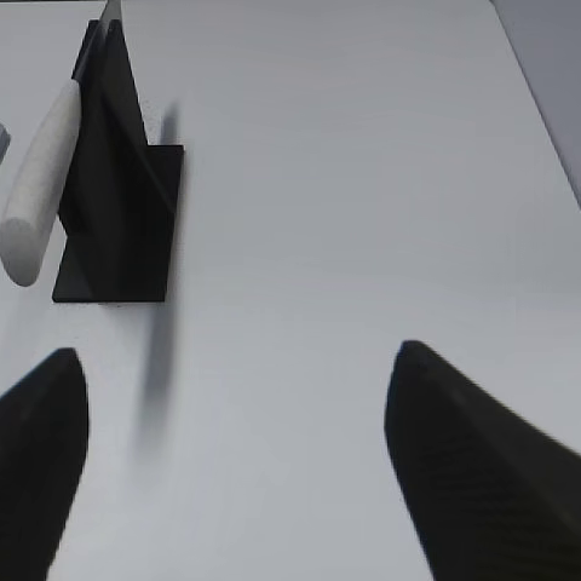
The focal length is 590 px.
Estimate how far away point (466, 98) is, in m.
0.521
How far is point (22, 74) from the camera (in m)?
0.567
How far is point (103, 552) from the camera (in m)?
0.316
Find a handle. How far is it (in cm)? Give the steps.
Location: (39, 195)
Edges: (17, 174), (64, 187)
Apparent size = √((64 − 17)² + (187 − 174)²) = 49 px
Real size ≈ 2.3 cm
Distance = focal length × real size ÷ apparent size = 590 × 2.3 ÷ 49 = 27.7 cm
